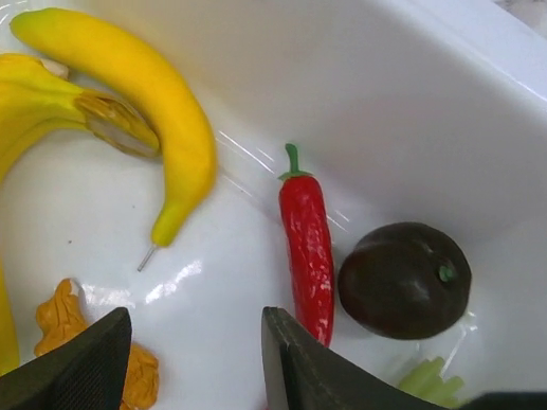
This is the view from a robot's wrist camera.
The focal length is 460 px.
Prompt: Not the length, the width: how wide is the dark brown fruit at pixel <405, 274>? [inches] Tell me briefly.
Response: Best guess: 2.5 inches.

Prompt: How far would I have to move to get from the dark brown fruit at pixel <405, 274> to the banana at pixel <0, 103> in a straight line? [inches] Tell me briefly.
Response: Roughly 8.4 inches in a straight line.

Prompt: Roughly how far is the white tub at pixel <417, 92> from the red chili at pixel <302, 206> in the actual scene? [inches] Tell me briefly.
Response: Estimated: 3.8 inches.

